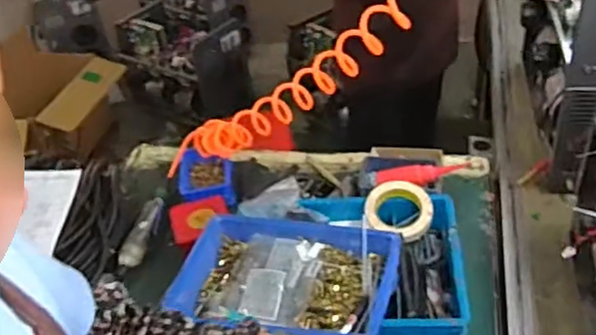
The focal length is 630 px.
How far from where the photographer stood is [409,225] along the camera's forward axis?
1048 mm

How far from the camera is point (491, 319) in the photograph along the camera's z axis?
975 mm

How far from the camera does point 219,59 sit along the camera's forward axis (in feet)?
8.59

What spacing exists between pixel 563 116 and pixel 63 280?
2.871 feet

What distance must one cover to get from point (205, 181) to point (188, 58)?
1351 mm

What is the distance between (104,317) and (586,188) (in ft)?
2.43

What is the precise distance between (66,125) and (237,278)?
1798 mm

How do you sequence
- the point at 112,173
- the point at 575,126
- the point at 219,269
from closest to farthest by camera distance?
the point at 219,269 → the point at 575,126 → the point at 112,173

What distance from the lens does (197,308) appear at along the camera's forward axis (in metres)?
0.91

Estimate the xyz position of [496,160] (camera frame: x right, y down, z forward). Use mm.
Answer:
(423, -16, 1334)

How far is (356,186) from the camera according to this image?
3.835 feet

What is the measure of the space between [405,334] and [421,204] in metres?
0.24

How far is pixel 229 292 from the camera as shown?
2.981 feet

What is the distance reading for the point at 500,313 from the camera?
988mm

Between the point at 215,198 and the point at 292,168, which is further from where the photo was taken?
the point at 292,168

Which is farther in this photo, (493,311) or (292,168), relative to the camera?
(292,168)

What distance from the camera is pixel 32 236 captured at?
3.634 feet

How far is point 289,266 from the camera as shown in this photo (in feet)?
3.01

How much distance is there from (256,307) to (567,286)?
1.692 ft

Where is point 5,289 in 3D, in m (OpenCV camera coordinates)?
(-0.232, 0.097, 0.508)

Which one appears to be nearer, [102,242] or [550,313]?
[550,313]

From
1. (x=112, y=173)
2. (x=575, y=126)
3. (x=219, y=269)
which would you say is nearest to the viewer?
(x=219, y=269)

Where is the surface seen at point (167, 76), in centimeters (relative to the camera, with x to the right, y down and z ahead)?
(-55.1, -38.5, 269.8)
